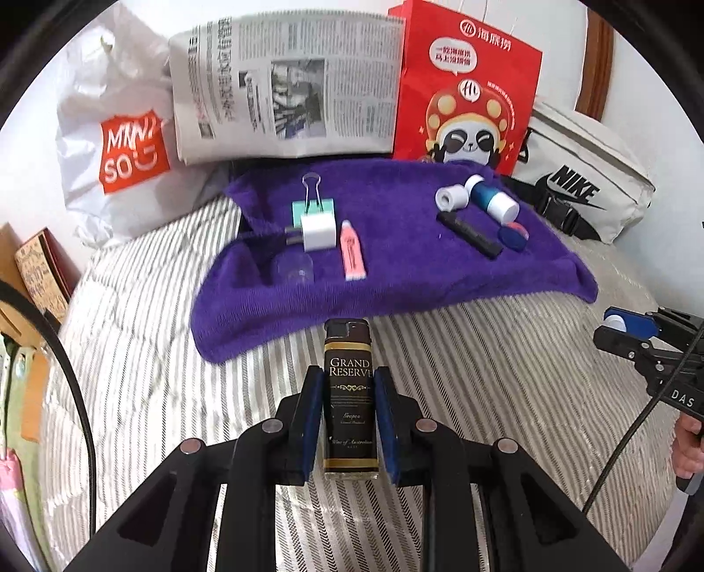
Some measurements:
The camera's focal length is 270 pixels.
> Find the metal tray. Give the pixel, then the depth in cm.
I don't see any metal tray in this image.
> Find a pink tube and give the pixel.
<353, 251>
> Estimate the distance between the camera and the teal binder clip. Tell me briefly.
Depth: 25.3 cm.
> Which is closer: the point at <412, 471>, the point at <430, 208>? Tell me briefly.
The point at <412, 471> is in front.
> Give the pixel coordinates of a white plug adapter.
<318, 231>
